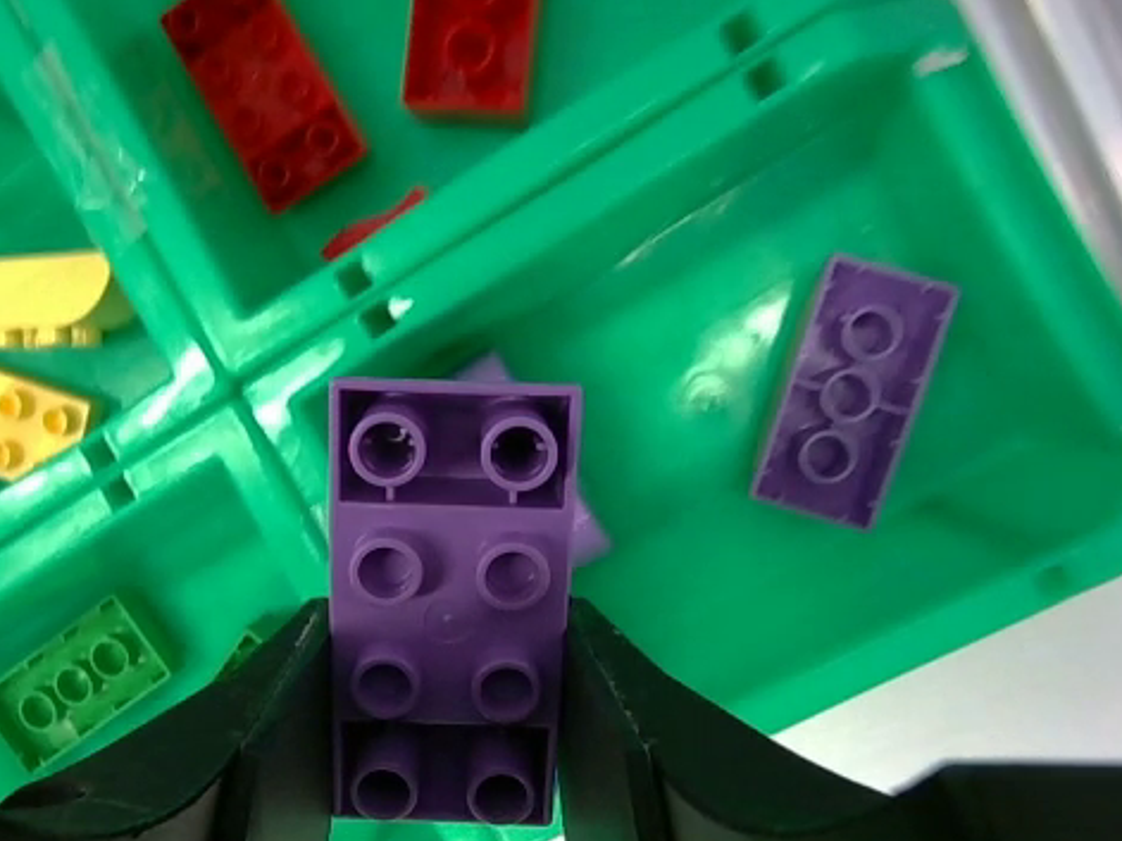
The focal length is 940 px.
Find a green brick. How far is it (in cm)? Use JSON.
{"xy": [75, 682], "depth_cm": 29.1}
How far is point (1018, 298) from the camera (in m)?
0.21
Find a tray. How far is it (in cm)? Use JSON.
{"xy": [692, 539], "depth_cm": 25.8}
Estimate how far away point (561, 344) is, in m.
0.26
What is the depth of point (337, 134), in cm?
24.6
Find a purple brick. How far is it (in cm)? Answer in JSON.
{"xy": [453, 599], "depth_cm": 12.4}
